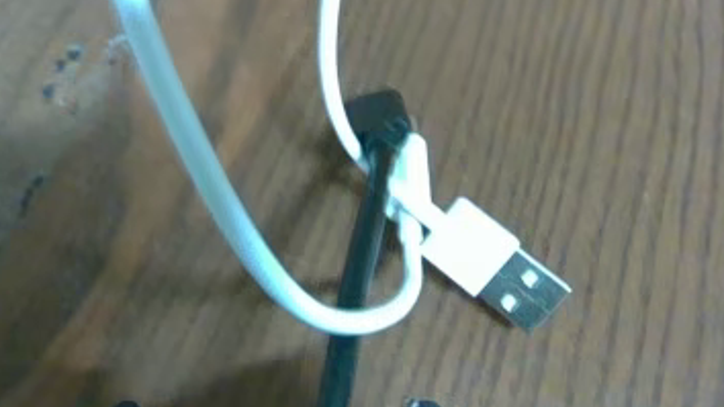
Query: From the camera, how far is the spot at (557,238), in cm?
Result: The camera is 14.7 centimeters from the spot at (557,238).
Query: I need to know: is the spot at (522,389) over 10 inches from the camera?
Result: No
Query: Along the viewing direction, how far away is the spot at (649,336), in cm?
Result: Its depth is about 13.8 centimeters.
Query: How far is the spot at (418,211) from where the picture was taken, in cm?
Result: I'd estimate 13.2 centimeters.
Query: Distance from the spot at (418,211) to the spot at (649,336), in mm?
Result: Somewhere around 52 millimeters.
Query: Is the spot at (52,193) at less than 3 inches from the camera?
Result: No
